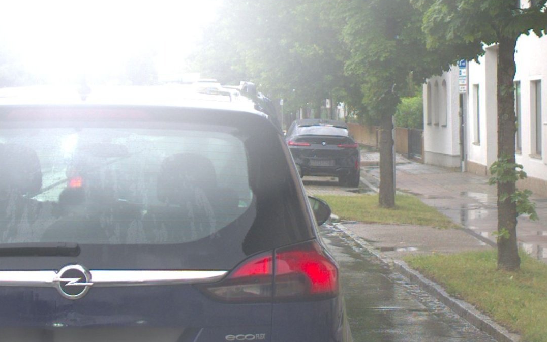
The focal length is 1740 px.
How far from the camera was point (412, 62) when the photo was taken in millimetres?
28278

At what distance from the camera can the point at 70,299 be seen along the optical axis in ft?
16.9

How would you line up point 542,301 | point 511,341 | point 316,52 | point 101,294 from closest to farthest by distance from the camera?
point 101,294, point 511,341, point 542,301, point 316,52

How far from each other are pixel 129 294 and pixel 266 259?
16.8 inches

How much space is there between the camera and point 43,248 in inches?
205

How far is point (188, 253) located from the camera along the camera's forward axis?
5.19 metres

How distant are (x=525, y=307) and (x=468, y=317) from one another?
562 mm

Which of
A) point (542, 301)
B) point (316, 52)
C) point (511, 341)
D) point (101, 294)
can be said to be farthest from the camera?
point (316, 52)

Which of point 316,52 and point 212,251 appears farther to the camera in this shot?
point 316,52

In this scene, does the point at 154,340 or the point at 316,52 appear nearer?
the point at 154,340

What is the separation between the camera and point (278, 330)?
17.2 ft

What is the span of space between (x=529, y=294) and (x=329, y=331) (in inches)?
371

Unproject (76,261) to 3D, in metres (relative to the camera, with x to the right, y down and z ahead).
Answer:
(-0.58, 0.27, 5.15)

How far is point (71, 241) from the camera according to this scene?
516 centimetres

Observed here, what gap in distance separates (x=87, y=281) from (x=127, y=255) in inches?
5.5

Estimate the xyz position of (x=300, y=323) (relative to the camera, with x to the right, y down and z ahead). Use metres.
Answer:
(0.08, 0.45, 5.24)

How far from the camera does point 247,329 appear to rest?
17.1ft

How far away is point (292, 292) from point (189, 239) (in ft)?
1.24

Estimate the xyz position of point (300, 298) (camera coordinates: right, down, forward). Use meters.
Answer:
(0.08, 0.38, 5.26)

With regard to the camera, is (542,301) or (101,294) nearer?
(101,294)

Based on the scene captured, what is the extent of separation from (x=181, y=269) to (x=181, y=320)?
0.51 ft

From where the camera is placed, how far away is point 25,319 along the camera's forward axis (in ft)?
16.9

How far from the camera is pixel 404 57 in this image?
2781 centimetres
